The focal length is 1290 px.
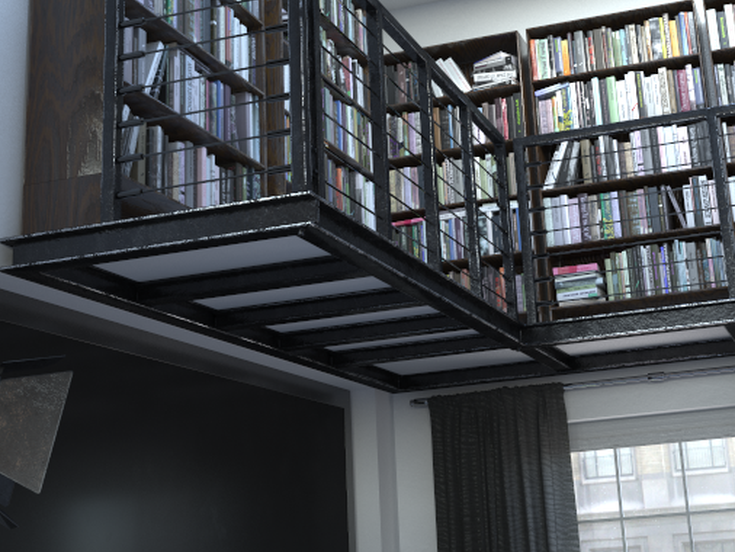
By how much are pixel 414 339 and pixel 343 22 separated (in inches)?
57.9

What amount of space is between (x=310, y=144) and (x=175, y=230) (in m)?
0.44

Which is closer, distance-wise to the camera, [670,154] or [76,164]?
[76,164]

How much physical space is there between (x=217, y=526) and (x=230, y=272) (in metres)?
1.27

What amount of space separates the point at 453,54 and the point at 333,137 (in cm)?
147

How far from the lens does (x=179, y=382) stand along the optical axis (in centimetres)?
484

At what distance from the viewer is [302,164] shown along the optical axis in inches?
136

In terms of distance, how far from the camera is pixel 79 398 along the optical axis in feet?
13.9

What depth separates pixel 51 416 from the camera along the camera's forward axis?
231 centimetres

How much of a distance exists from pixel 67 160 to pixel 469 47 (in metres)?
3.23

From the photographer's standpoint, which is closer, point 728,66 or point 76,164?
point 76,164

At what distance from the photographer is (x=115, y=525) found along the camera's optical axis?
435cm

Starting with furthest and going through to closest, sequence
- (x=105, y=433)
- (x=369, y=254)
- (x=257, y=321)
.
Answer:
(x=257, y=321), (x=105, y=433), (x=369, y=254)

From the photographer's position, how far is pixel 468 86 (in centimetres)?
649

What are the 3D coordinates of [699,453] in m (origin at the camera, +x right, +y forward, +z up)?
(1.58, 6.12, -0.85)

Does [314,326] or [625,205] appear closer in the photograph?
[314,326]

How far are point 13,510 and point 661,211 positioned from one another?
11.0ft

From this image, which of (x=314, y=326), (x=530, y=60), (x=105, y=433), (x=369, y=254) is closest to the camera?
(x=369, y=254)

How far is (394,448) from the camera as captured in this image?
6.53 metres

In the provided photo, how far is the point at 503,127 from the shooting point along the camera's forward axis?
6.38m

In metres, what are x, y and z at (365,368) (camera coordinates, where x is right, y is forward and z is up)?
(-0.01, 6.14, -0.43)

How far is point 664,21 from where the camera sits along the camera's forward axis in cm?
617

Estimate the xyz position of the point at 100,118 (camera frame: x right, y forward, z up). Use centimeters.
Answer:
(-77, 379, 46)
